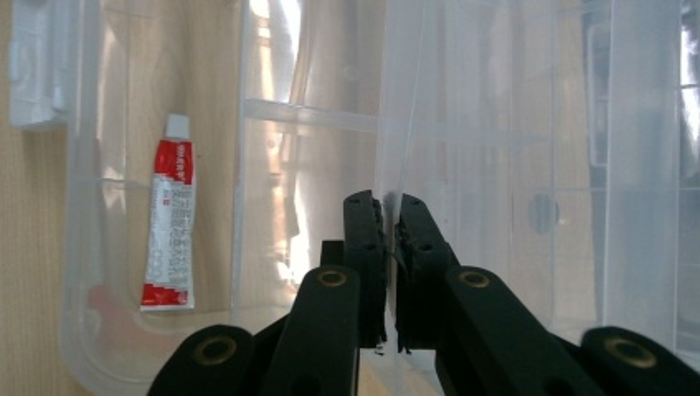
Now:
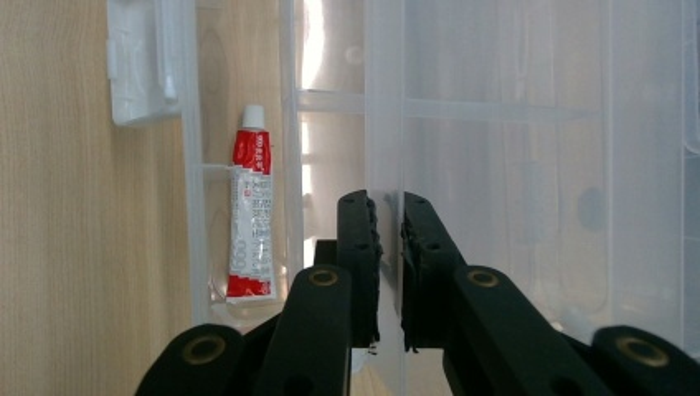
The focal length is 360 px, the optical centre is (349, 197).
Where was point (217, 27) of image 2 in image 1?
[142, 34]
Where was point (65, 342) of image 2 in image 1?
out of view
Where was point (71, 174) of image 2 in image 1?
out of view
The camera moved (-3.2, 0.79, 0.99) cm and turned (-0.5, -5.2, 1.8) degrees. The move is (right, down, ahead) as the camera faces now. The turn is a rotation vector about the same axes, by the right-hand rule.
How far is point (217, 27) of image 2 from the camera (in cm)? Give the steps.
Match in image 1: (142, 34)
Lens distortion: small
Corrected for the turn = (142, 34) rotated by (0.5, 5.2, -1.8) degrees = (178, 44)
Shift in x = 178 − 217 = -39 px
Pixels from centre = 178 − 349 = -171 px
Depth = (focal length × move right − pixels from centre × move ahead) / shift = (360 × (-3.2) − (-171) × 0.99) / (-39) = (-1152 − (-169.29)) / (-39) = -982.71 / (-39) = 25.2 cm
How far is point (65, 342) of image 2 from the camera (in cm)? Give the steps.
Match in image 1: out of view, so can't triangulate
Estimated depth ≈ 21.4 cm
